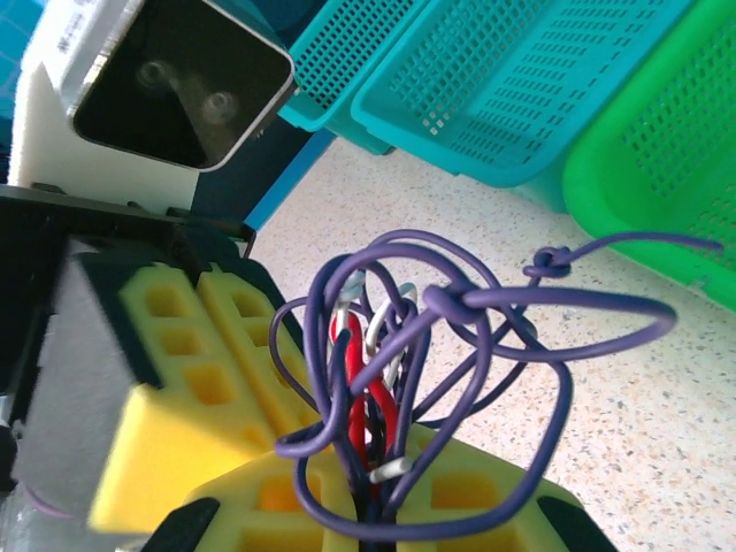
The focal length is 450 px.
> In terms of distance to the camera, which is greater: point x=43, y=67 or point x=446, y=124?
Point x=446, y=124 sits farther back.
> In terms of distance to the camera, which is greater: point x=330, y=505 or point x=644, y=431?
Point x=644, y=431 sits farther back.
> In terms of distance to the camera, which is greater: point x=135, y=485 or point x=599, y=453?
Point x=599, y=453 sits farther back.
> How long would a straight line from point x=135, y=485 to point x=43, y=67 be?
0.10 m
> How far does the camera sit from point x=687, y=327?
Point x=687, y=327 sits about 0.28 m away.
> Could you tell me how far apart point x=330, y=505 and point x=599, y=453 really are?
Looks like 0.28 m.
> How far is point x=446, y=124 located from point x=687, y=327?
Best guess: 0.32 m.
